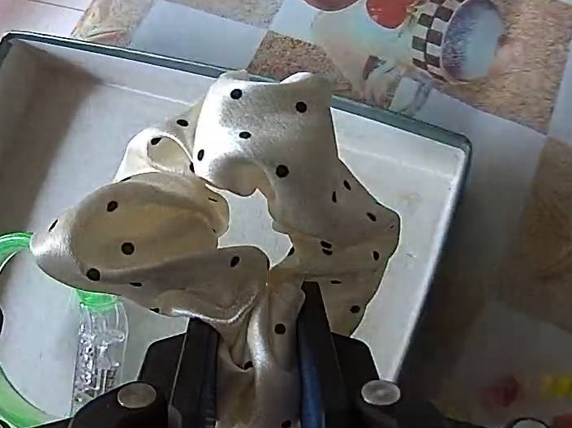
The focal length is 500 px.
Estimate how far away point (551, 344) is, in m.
0.148
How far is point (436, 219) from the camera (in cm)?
16.5
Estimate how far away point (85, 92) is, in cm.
23.1
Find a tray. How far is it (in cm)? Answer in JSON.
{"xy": [53, 117], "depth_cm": 23.3}
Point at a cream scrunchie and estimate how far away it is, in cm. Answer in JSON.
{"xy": [143, 237], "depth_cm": 9.1}
